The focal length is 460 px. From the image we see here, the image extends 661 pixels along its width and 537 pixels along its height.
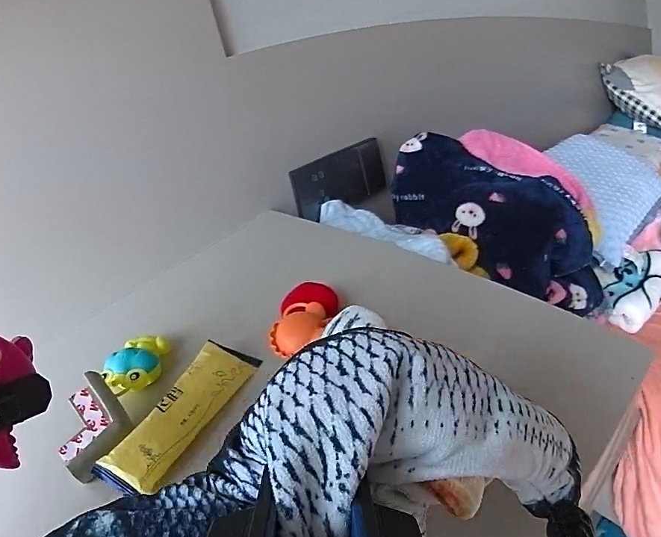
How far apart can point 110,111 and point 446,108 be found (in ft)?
1.966

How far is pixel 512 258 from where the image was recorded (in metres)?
0.529

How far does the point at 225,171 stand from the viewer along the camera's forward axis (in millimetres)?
565

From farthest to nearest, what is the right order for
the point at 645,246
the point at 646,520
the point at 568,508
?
the point at 645,246, the point at 646,520, the point at 568,508

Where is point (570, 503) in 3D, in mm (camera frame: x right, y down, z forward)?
(89, 80, 134)

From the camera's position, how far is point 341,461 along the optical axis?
104mm

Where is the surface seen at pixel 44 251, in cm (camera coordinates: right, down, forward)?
(-31.0, -3.3, 43.3)

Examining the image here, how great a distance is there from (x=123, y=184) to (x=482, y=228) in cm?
43.2

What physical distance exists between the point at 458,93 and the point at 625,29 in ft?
4.680

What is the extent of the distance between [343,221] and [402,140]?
0.214 metres

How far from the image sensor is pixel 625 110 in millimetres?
1382

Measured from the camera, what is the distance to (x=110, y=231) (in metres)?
0.483

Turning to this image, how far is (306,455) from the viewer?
0.106 metres

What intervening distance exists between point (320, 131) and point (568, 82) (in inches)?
38.26

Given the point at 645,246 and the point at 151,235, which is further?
the point at 645,246

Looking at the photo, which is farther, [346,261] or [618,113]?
[618,113]

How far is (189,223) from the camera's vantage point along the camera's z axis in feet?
1.807

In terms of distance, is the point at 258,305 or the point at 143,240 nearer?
the point at 258,305

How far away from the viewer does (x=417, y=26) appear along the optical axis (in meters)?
0.708

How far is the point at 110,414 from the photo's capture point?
0.923 ft

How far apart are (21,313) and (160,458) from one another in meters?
0.297

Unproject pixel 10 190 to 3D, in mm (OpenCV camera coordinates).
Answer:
(-326, -99, 389)

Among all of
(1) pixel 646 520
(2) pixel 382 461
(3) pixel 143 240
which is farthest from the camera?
(1) pixel 646 520
